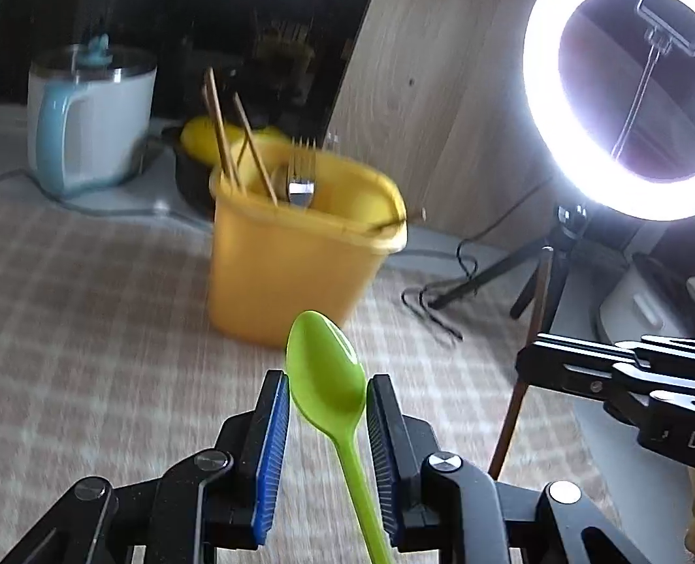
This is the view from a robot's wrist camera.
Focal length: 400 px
[INFO] depth at the spot at column 465, row 404 (inches): 14.5
[INFO] nearer the camera, the spot at column 556, row 360 or the spot at column 448, row 222: spot at column 556, row 360
[INFO] Distance (the spot at column 494, row 98, the spot at column 448, row 222) (inches): 8.3
[INFO] deeper object, the spot at column 494, row 98 vs the spot at column 277, row 335: spot at column 494, row 98
[INFO] depth to the spot at column 202, row 407 (inches): 10.8
[INFO] the spot at column 205, row 238 distance to camera (inches): 16.4
